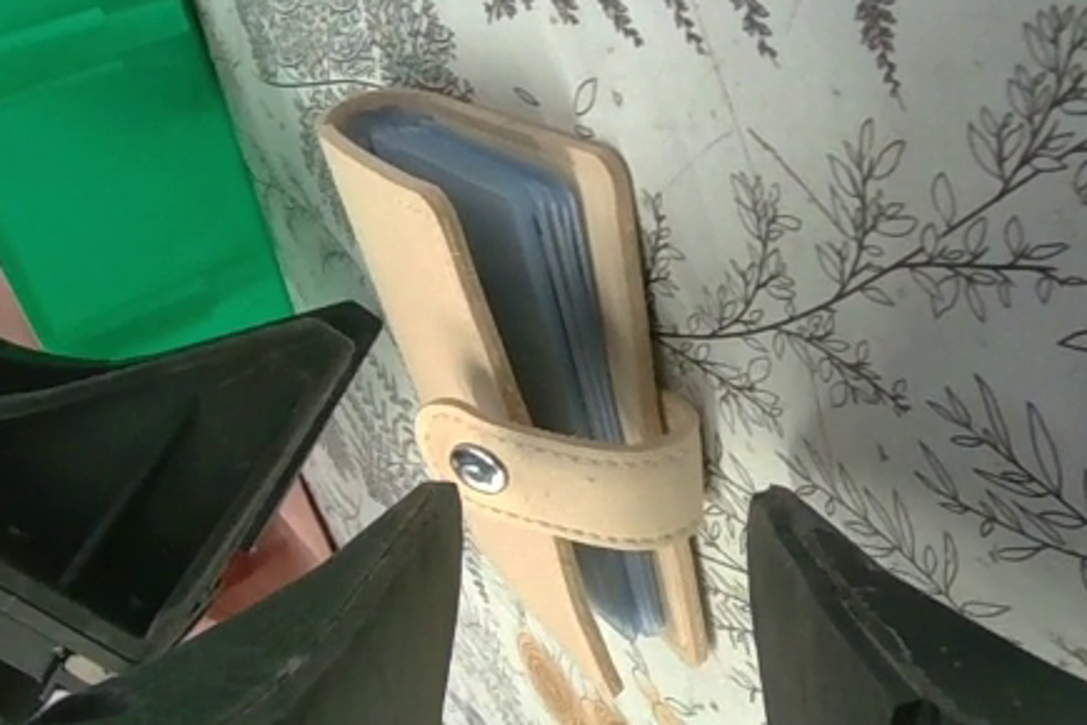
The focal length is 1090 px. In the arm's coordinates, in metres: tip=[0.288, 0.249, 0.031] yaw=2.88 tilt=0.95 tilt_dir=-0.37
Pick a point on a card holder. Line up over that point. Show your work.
Card holder: pixel (558, 488)
Spot straight below the gripper: (747, 425)
Error right in the image ≈ -0.013 m
Error up in the image ≈ -0.010 m
Image right, in the arm's axes = (cos(yaw), sin(yaw)) = (cos(2.88), sin(2.88)) = (-0.966, 0.259)
Image up, in the arm's axes = (-sin(yaw), cos(yaw)) = (-0.259, -0.966)
Move = error right × image right + error up × image up = -0.013 × (-0.966, 0.259) + (-0.010) × (-0.259, -0.966) = (0.015, 0.006) m
Target = tip + move = (0.288, 0.249) + (0.015, 0.006) = (0.303, 0.255) m
Distance to move = √(0.015² + 0.006²) = 0.016 m
Lined up before the move (within 0.02 m)? 0.016 < 0.02, so yes
